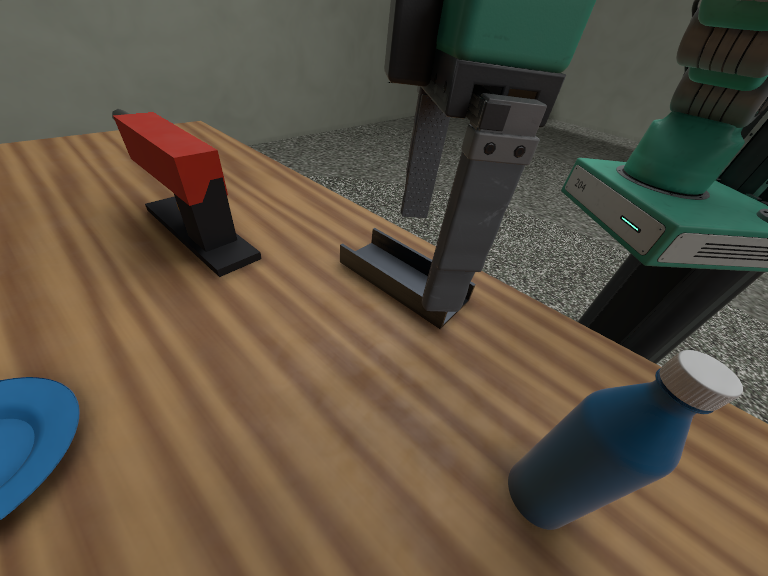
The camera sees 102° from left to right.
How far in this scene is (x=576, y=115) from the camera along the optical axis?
5.88 meters

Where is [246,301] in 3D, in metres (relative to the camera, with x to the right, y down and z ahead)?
(-0.207, 0.020, 0.467)

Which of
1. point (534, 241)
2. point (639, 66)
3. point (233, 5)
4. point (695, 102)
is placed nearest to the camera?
point (695, 102)

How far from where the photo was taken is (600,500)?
23.0 centimetres

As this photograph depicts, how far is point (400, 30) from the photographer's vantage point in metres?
0.14

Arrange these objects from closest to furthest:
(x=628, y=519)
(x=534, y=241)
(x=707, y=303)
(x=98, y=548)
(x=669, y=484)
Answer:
(x=98, y=548) < (x=628, y=519) < (x=669, y=484) < (x=707, y=303) < (x=534, y=241)

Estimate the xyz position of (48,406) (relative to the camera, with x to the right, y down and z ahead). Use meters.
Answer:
(-0.335, 0.118, 0.311)

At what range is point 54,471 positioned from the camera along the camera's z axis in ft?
0.94

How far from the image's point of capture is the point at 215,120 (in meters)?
2.90

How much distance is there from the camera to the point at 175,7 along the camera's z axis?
232.1 cm

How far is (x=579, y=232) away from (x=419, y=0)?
2.99 metres

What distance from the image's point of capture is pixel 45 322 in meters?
0.40

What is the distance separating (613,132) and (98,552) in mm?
7585

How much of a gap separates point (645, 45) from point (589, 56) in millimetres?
766

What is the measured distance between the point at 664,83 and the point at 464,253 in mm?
7308

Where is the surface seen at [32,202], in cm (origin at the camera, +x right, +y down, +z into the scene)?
(-67.4, -16.4, 59.6)

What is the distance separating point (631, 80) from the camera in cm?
519.5

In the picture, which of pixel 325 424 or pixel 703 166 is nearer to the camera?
pixel 325 424

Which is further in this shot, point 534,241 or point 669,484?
point 534,241

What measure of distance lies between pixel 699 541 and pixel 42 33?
3448 millimetres

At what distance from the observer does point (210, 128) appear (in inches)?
40.07

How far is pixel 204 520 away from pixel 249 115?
3.63 metres

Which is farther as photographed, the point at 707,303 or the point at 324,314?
the point at 707,303
